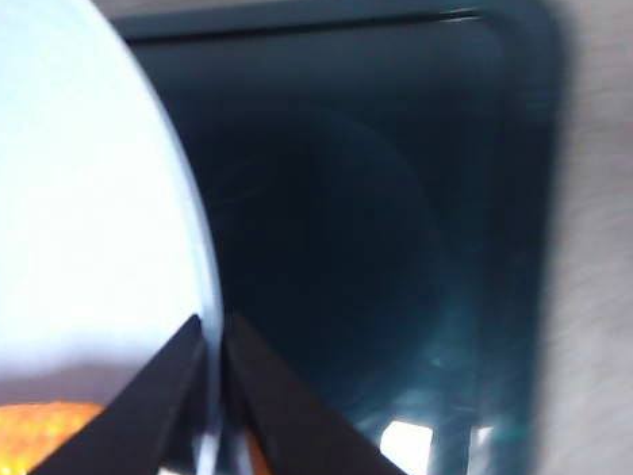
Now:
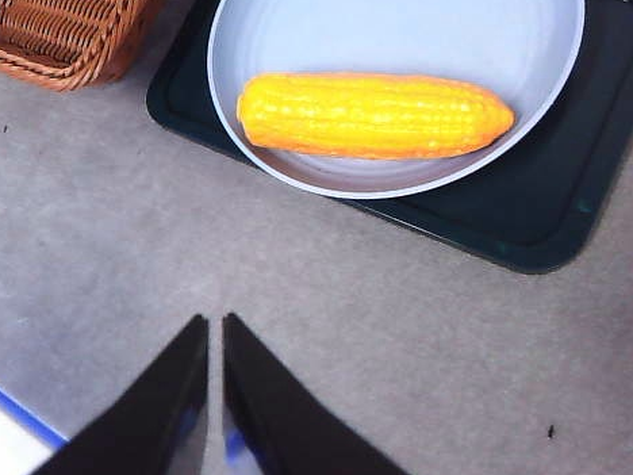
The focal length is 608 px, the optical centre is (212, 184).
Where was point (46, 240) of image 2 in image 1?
out of view
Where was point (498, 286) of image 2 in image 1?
out of view
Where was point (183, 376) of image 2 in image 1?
on the gripper
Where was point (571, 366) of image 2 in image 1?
out of view
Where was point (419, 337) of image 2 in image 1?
out of view
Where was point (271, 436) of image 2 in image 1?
on the gripper
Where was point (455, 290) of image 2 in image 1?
out of view
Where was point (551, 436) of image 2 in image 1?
out of view
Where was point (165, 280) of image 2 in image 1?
out of view
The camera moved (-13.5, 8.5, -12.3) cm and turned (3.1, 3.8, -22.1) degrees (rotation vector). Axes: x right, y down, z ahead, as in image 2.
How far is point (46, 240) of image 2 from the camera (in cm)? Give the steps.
Same point in image 1: out of view, so can't triangulate
Depth by eye ≈ 40.8 cm
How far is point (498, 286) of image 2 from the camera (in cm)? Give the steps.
Same point in image 1: out of view, so can't triangulate
Depth by eye ≈ 29.5 cm
